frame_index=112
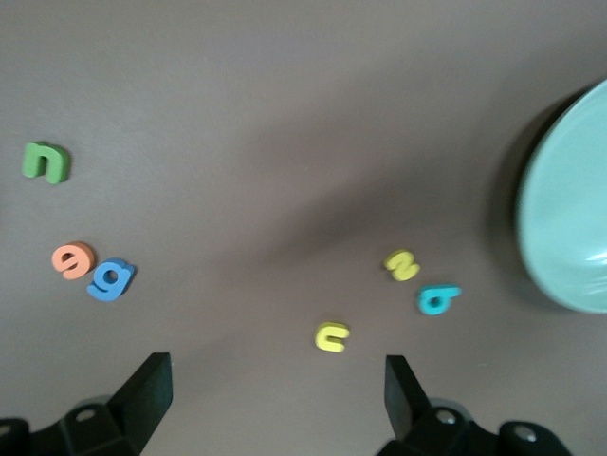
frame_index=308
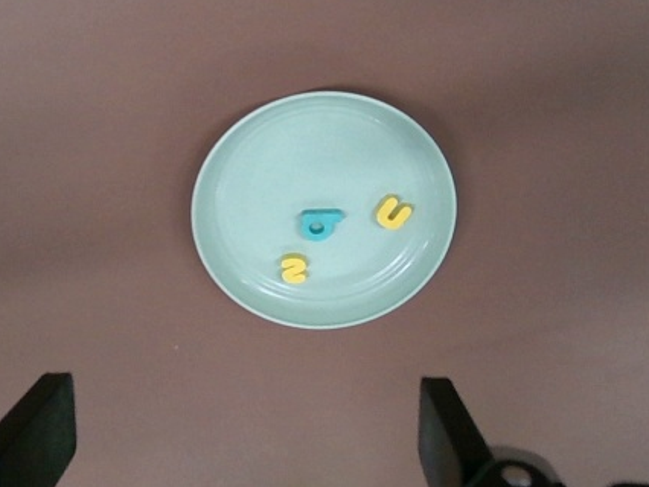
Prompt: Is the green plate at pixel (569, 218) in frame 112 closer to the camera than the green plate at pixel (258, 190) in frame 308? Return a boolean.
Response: true

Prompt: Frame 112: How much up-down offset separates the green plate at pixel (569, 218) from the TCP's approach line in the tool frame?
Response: 5.2 cm up

